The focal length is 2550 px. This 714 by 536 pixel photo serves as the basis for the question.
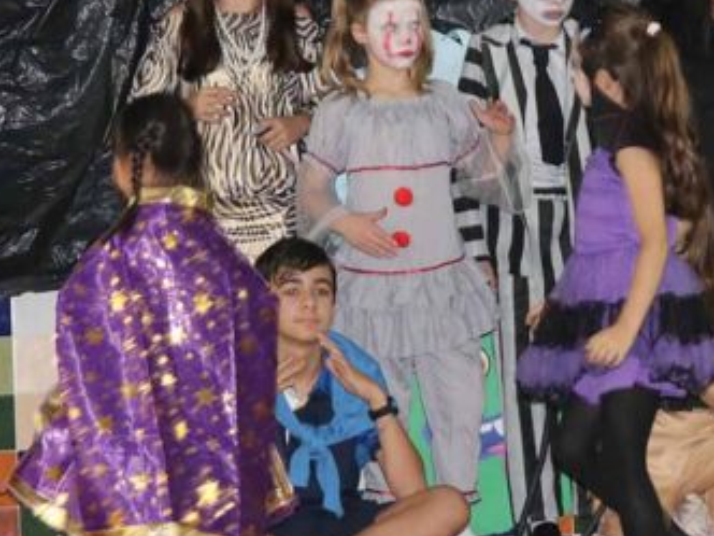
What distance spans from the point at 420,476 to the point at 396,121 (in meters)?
0.88

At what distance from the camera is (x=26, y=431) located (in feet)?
22.0

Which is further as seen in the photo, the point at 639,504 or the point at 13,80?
the point at 13,80

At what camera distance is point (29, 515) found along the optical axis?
673cm

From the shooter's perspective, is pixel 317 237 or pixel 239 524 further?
pixel 317 237

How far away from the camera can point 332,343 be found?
602 cm

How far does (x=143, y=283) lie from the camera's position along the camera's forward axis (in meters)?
5.23

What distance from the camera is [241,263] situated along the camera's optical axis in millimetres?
5322

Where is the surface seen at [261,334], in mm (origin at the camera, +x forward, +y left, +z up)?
(5355, 201, -140)

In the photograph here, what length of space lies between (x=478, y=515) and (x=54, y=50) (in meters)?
1.63

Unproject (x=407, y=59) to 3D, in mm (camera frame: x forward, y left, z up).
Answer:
(6227, -123, 508)

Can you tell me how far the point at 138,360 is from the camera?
523 centimetres

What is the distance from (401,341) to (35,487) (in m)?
1.28

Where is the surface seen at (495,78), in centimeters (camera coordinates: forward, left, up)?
(656, -36, 48)

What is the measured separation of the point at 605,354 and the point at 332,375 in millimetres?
871

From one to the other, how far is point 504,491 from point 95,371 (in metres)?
1.75

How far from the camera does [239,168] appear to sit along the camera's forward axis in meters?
6.23

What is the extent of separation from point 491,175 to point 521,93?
0.28m

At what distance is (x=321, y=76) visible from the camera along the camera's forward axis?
6.32 m

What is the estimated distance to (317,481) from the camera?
6036mm

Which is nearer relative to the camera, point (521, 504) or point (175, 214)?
point (175, 214)
